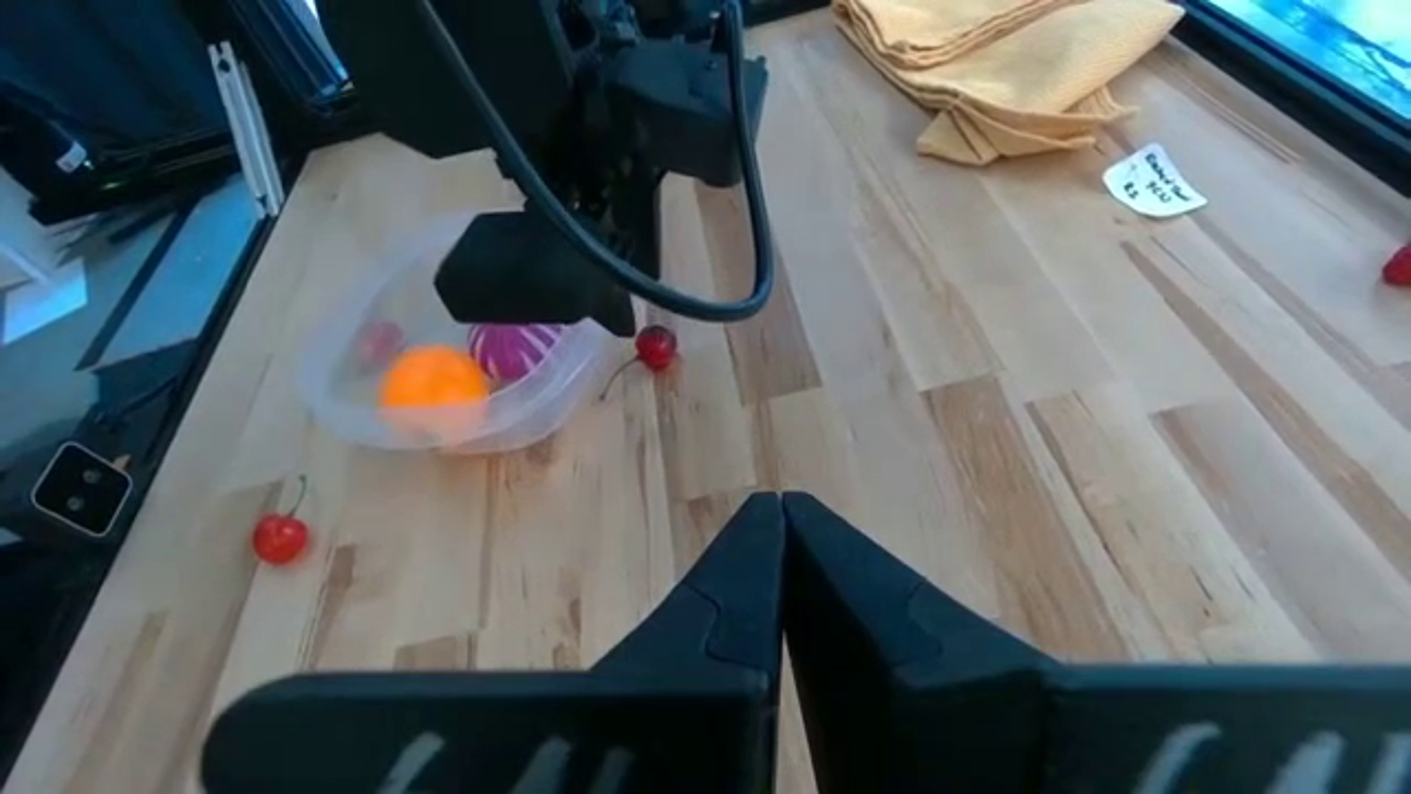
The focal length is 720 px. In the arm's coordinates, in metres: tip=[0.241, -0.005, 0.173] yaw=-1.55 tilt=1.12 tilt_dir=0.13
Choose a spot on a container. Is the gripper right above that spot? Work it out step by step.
Container: at (512, 420)
Spot straight below the gripper: below the picture
Error right in the picture ~ -0.141 m
Error up in the picture ~ 0.161 m
Picture right, in the arm's axes = (cos(yaw), sin(yaw)) = (cos(-1.55), sin(-1.55)) = (0.021, -1.000)
Picture up, in the arm's axes = (-sin(yaw), cos(yaw)) = (1.000, 0.021)
Move = error right * picture right + error up * picture up = -0.141 * (0.021, -1.000) + 0.161 * (1.000, 0.021) = (0.158, 0.144) m
Target = tip + move = (0.241, -0.005) + (0.158, 0.144) = (0.399, 0.139) m
Length of the move = sqrt(0.158**2 + 0.144**2) = 0.214 m
Lined up (within 0.02 m)? 0.214 >= 0.02, so no
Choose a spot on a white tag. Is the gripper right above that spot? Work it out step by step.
White tag: at (1143, 179)
Spot straight below the gripper: below the picture
Error right in the picture ~ 0.209 m
Error up in the picture ~ 0.327 m
Picture right, in the arm's axes = (cos(yaw), sin(yaw)) = (cos(-1.55), sin(-1.55)) = (0.021, -1.000)
Picture up, in the arm's axes = (-sin(yaw), cos(yaw)) = (1.000, 0.021)
Move = error right * picture right + error up * picture up = 0.209 * (0.021, -1.000) + 0.327 * (1.000, 0.021) = (0.331, -0.202) m
Target = tip + move = (0.241, -0.005) + (0.331, -0.202) = (0.572, -0.207) m
Length of the move = sqrt(0.331**2 + (-0.202)**2) = 0.388 m
Lined up (within 0.02 m)? 0.388 >= 0.02, so no
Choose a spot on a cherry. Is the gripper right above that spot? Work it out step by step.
Cherry: at (281, 530)
Spot straight below the gripper: below the picture
Error right in the picture ~ -0.274 m
Error up in the picture ~ 0.135 m
Picture right, in the arm's axes = (cos(yaw), sin(yaw)) = (cos(-1.55), sin(-1.55)) = (0.021, -1.000)
Picture up, in the arm's axes = (-sin(yaw), cos(yaw)) = (1.000, 0.021)
Move = error right * picture right + error up * picture up = -0.274 * (0.021, -1.000) + 0.135 * (1.000, 0.021) = (0.129, 0.277) m
Target = tip + move = (0.241, -0.005) + (0.129, 0.277) = (0.370, 0.272) m
Length of the move = sqrt(0.129**2 + 0.277**2) = 0.306 m
Lined up (within 0.02 m)? 0.306 >= 0.02, so no
